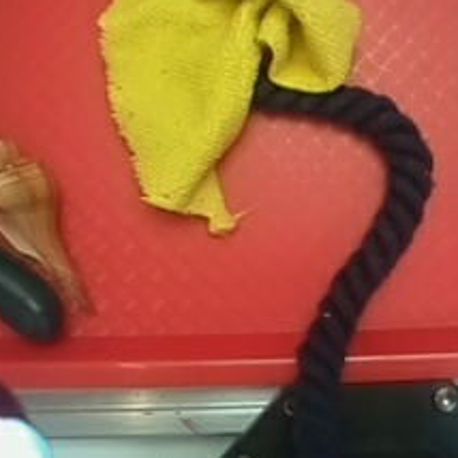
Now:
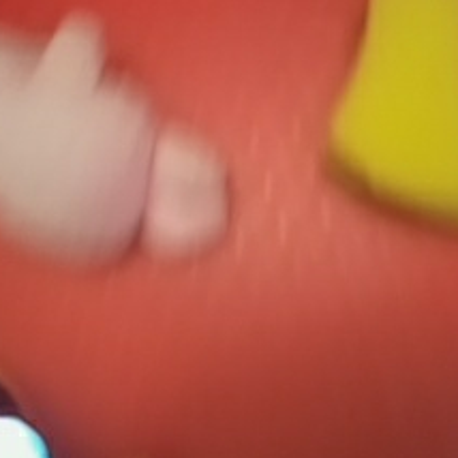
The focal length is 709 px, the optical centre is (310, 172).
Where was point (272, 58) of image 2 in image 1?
out of view
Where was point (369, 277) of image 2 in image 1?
out of view
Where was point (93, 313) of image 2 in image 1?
out of view
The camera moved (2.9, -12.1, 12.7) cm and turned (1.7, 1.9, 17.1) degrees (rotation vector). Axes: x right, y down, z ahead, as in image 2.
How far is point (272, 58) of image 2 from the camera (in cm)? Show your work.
Same point in image 1: out of view, so can't triangulate
Depth ~ 19.3 cm
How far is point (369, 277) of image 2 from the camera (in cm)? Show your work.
Same point in image 1: out of view, so can't triangulate
Depth ~ 18.5 cm
